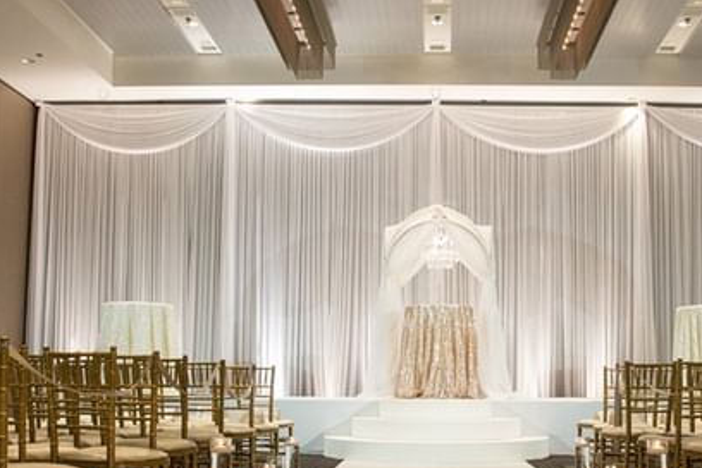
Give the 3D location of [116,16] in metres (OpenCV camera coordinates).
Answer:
(-2.43, -2.25, 10.86)

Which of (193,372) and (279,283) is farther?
(279,283)

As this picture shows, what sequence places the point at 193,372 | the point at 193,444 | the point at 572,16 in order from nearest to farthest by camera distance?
the point at 193,444 → the point at 193,372 → the point at 572,16

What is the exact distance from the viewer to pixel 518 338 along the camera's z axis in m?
12.4

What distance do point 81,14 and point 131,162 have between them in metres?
2.45

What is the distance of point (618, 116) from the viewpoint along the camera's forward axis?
487 inches

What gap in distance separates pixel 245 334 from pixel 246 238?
1207mm

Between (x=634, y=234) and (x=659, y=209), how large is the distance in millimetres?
478

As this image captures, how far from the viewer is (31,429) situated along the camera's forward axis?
193 inches

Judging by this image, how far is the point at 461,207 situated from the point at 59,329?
17.0 feet

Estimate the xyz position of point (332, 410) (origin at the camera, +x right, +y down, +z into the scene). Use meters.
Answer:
(-0.20, 2.02, 11.35)

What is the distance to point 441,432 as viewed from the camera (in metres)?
9.35

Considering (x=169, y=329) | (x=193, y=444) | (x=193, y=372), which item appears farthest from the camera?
(x=169, y=329)

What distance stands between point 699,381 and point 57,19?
7.49m

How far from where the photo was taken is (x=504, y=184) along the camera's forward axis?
12632mm

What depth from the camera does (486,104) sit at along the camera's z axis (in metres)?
12.8

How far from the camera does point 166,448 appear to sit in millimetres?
5094

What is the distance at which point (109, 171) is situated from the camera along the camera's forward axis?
503 inches

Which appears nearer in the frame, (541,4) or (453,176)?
(541,4)

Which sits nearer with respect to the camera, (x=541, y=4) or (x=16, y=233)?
(x=541, y=4)

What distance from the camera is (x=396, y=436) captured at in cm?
934

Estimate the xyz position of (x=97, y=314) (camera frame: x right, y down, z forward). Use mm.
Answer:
(-3093, 998, 12537)

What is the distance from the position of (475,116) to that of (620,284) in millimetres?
2768
